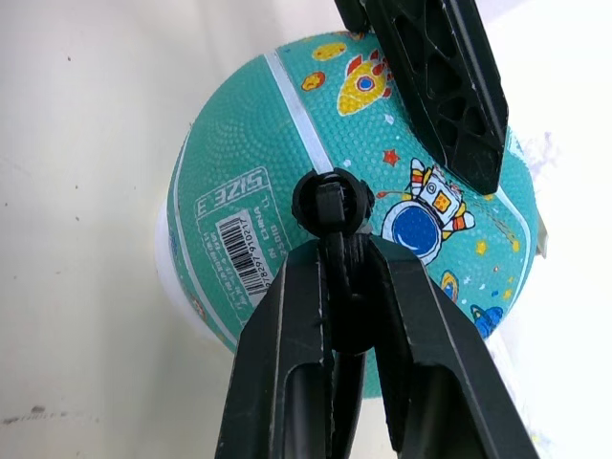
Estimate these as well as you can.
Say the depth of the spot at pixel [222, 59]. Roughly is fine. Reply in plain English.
The z-distance from the camera to the spot at pixel [222, 59] is 29 cm.
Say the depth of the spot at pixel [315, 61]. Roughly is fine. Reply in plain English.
The z-distance from the camera to the spot at pixel [315, 61] is 13 cm.
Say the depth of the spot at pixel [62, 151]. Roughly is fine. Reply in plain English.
The z-distance from the camera to the spot at pixel [62, 151] is 17 cm.
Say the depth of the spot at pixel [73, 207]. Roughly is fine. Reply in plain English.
The z-distance from the camera to the spot at pixel [73, 207] is 17 cm.
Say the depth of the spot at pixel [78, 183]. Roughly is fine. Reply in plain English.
The z-distance from the camera to the spot at pixel [78, 183] is 18 cm.
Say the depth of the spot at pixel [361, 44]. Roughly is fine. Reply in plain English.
The z-distance from the camera to the spot at pixel [361, 44] is 13 cm.
